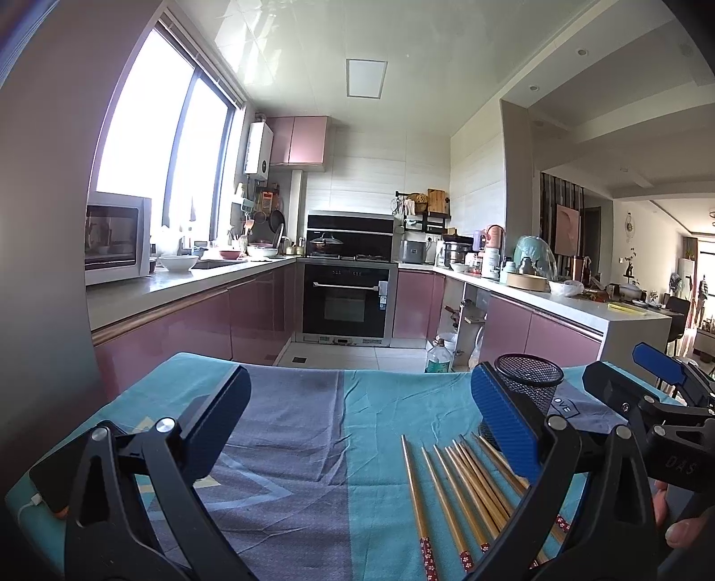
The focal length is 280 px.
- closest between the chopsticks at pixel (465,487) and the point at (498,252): The chopsticks at pixel (465,487).
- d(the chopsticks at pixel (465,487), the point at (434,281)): 2.32 metres.
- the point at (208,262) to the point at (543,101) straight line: 2.94 metres.
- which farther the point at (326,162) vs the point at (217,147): The point at (326,162).
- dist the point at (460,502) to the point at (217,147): 2.63 metres.
